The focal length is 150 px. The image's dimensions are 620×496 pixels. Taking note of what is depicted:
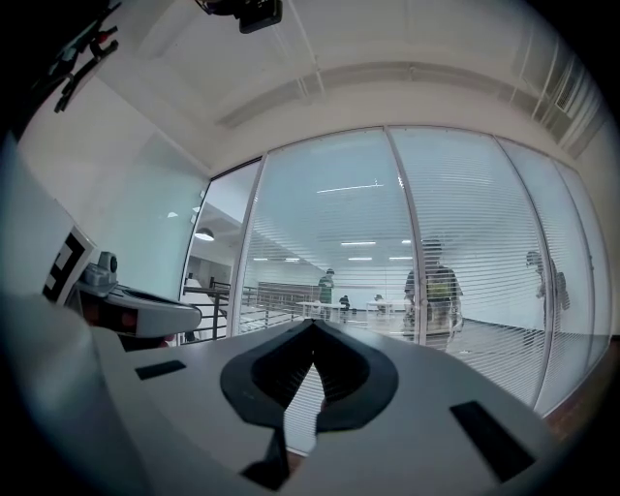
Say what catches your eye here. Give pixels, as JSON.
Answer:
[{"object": "blinds", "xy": [465, 252]}]

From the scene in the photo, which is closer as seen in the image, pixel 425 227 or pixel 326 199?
pixel 425 227

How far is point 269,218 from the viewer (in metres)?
0.946

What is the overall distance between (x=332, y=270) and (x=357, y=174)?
0.584 meters

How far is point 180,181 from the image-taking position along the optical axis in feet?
4.137

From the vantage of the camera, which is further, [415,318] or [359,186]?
[359,186]

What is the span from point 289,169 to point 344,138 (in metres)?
0.476

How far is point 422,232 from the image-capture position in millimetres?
600

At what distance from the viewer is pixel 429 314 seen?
505mm

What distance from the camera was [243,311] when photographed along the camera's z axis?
845mm

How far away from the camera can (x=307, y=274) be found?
76.0 cm

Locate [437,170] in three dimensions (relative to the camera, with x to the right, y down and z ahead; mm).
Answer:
(720, -440, 626)

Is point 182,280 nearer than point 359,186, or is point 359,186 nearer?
point 359,186

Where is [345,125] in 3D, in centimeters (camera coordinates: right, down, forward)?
(26.7, -96.1, 94.8)

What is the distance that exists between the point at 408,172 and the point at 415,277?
57.8cm

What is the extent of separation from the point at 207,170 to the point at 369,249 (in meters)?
2.006

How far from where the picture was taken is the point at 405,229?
0.640m

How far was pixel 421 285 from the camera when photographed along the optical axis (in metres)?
0.544
